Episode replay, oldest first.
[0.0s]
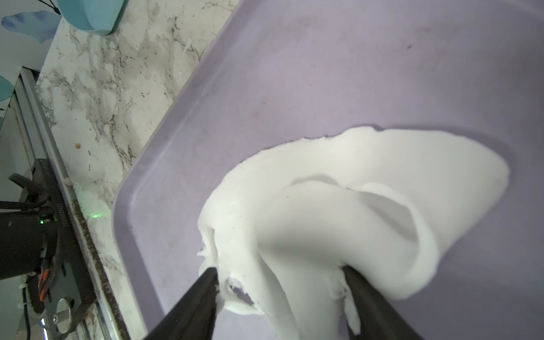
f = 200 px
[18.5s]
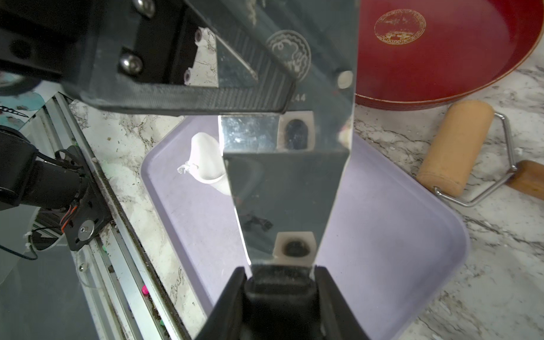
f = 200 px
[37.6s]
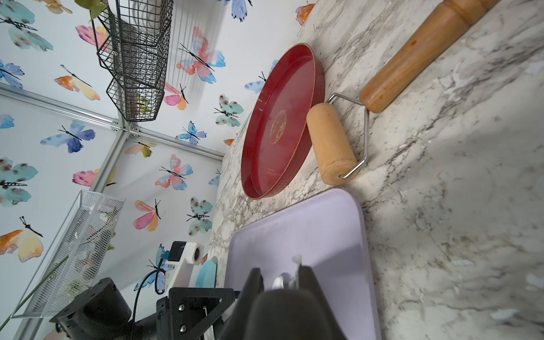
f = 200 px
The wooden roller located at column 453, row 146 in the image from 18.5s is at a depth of 20 cm.
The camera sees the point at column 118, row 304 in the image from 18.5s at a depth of 28 cm.
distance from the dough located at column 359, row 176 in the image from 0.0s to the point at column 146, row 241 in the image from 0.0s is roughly 17 cm
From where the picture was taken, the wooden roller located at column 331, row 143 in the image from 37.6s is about 21 cm away.
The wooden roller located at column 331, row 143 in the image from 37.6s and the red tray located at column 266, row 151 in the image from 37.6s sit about 26 cm from each other.
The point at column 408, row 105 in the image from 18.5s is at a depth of 24 cm.
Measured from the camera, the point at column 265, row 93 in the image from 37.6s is 52 cm away.
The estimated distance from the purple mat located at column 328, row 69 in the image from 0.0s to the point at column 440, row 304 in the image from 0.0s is 12 cm.
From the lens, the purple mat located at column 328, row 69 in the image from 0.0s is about 11 cm away.
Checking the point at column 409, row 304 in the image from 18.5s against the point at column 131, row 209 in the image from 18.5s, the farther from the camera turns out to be the point at column 131, row 209 in the image from 18.5s.
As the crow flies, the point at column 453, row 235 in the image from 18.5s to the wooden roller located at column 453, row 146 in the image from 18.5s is 9 cm.
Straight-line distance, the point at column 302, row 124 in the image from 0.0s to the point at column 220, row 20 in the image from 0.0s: 11 cm.
